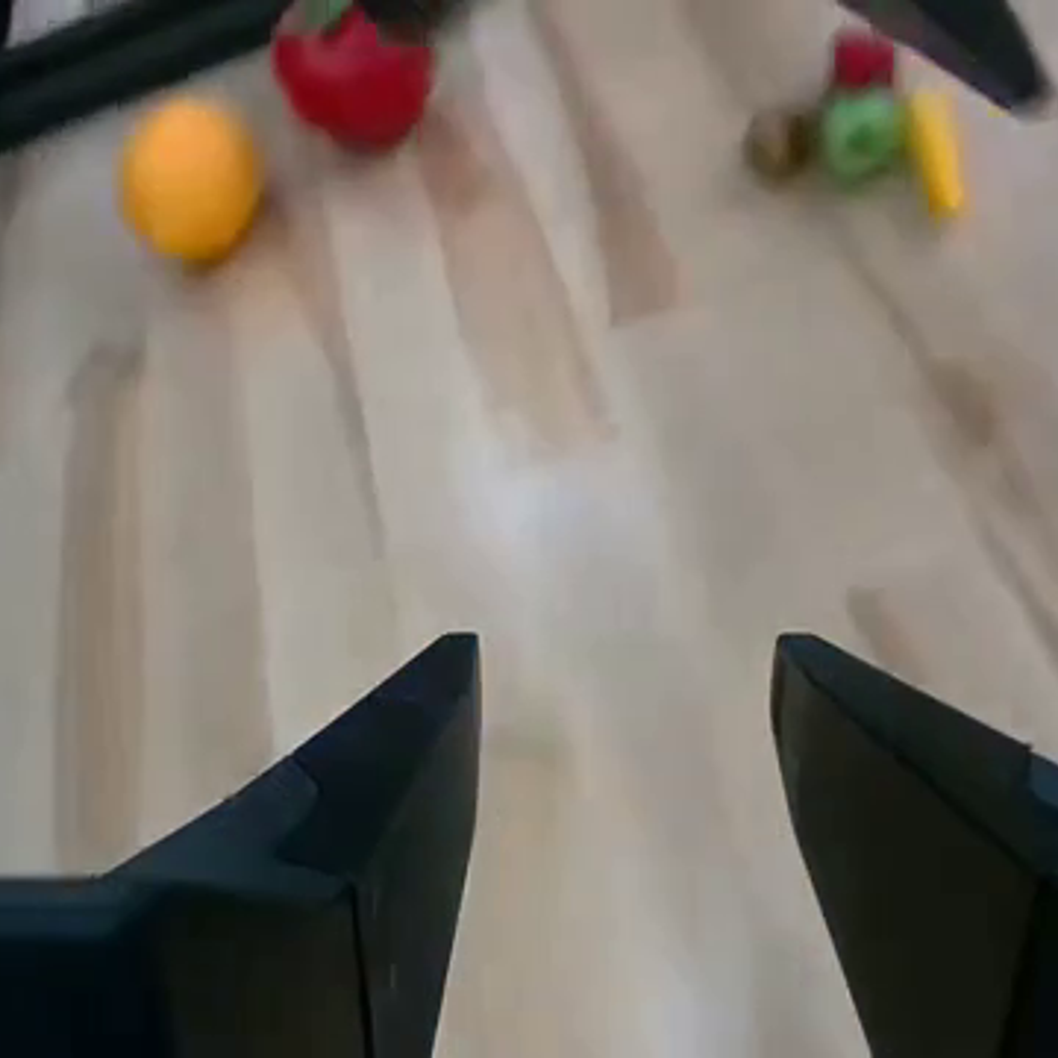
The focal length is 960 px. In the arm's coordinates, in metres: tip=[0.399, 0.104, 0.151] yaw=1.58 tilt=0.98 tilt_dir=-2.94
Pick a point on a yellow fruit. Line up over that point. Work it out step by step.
Yellow fruit: at (189, 160)
Spot straight below the gripper: (781, 939)
Gap right in the image ≈ -0.196 m
Gap up in the image ≈ 0.297 m
Image right, in the arm's axes = (cos(yaw), sin(yaw)) = (cos(1.58), sin(1.58)) = (-0.009, 1.000)
Image up, in the arm's axes = (-sin(yaw), cos(yaw)) = (-1.000, -0.009)
Move = gap right · image right + gap up · image up = -0.196 · (-0.009, 1.000) + 0.297 · (-1.000, -0.009) = (-0.295, -0.199) m
Goal = tip + move = (0.399, 0.104) + (-0.295, -0.199) = (0.104, -0.095) m
Length of the move = √((-0.295)² + (-0.199)²) = 0.356 m
Lined up to begin with (within 0.02 m)? 0.356 ≥ 0.02, so no
